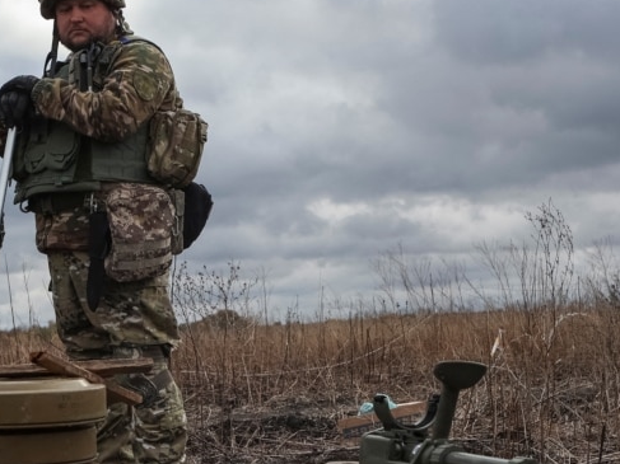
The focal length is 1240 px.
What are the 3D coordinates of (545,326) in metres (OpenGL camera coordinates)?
(1.52, -0.61, -8.28)

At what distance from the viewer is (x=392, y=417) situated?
161 inches

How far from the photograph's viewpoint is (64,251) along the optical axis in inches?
216

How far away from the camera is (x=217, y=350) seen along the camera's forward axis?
10551 millimetres

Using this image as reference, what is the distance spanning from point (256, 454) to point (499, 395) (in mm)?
1541

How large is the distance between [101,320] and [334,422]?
12.3ft

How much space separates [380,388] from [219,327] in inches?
61.2

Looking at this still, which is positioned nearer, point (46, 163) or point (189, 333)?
point (46, 163)

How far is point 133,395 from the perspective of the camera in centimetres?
461

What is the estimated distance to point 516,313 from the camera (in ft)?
29.9

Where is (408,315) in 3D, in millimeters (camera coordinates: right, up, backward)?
(819, -709, -10662)

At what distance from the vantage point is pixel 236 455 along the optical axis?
7.63 m

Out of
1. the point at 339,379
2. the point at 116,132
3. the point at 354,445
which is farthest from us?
the point at 339,379

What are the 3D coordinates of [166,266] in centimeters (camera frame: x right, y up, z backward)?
(-63, -15, -544)

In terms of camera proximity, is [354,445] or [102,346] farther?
[354,445]

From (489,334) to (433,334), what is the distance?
145cm

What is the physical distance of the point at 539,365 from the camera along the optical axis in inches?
338

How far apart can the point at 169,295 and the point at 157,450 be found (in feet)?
2.28

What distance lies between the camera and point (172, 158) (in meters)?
5.57

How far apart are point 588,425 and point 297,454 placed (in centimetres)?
176

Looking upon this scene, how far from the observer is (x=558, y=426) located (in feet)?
24.5

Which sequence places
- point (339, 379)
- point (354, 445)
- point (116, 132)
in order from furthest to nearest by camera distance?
point (339, 379) → point (354, 445) → point (116, 132)
